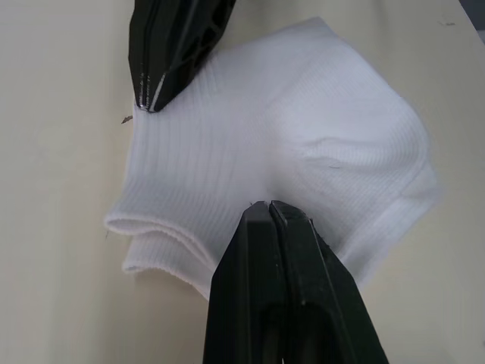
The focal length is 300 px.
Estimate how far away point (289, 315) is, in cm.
5.6
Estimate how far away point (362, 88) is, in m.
0.109
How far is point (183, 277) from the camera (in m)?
0.082
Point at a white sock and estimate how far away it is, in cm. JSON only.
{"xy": [286, 117], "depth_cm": 10.9}
